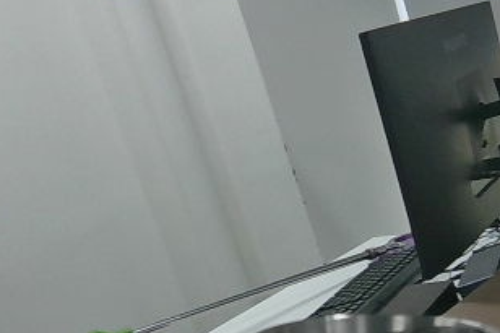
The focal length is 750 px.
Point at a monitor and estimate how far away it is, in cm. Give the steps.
Pixel: (460, 129)
Opposite edges: (431, 15), (487, 226)
Span in the image = sqrt((487 - 431)^2 + (226 - 15)^2) = 218 px
Actual span ≈ 31.5 cm
Distance from the camera = focal length * actual span / span in the image = 750 * 31.5 / 218 = 108.4 cm
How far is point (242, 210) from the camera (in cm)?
268.3
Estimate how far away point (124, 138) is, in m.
2.86
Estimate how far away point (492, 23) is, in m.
1.30
